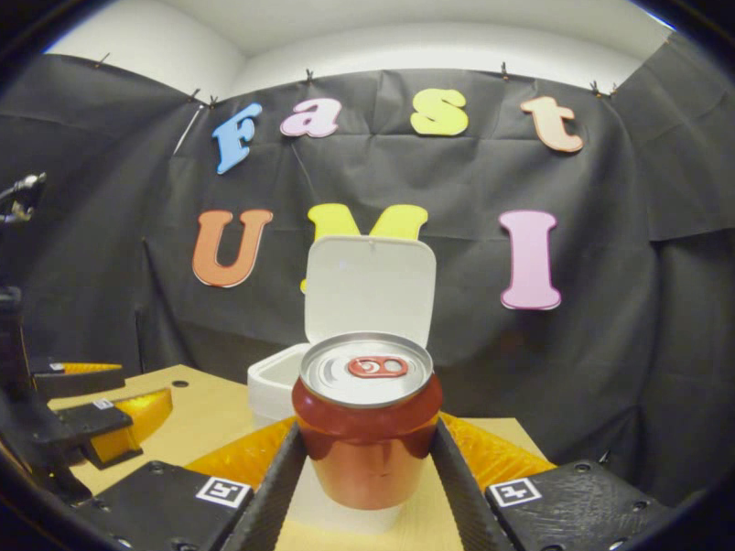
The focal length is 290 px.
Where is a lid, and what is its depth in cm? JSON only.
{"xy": [371, 271], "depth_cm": 42.6}
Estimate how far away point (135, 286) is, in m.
0.886
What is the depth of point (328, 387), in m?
0.104
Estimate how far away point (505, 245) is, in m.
0.712
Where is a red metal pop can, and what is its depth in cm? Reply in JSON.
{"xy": [366, 392], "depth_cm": 10.2}
